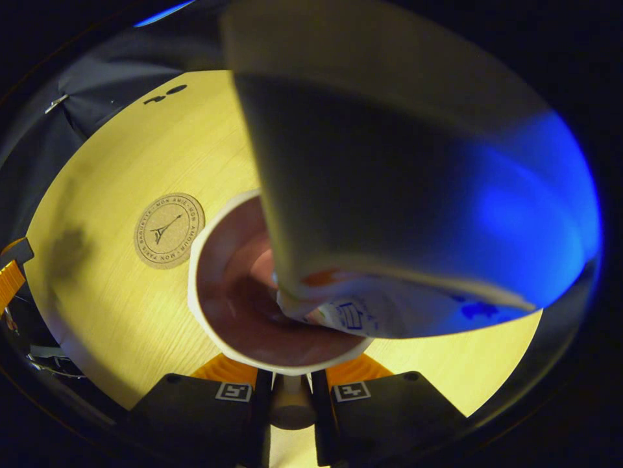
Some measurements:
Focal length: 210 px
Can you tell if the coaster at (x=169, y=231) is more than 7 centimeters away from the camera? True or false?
True
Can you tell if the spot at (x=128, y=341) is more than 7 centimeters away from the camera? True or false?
True
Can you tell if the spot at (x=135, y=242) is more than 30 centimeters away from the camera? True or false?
False
